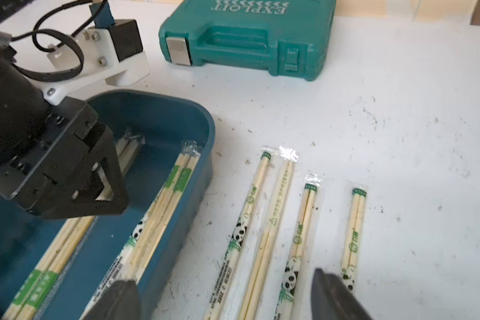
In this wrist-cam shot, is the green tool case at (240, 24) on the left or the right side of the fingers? right
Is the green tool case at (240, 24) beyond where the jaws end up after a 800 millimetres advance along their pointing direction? no
